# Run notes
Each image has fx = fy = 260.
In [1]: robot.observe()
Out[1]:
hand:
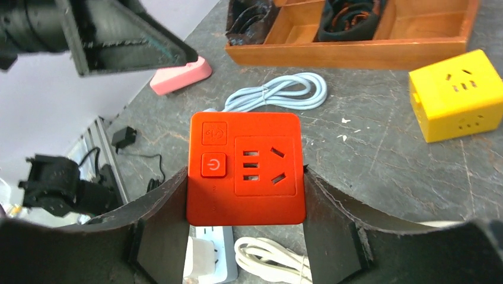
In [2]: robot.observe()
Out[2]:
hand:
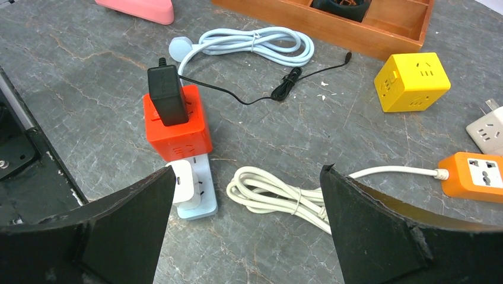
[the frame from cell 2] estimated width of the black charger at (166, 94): 2.8 cm
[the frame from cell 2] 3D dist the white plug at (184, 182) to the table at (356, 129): 24.3 cm
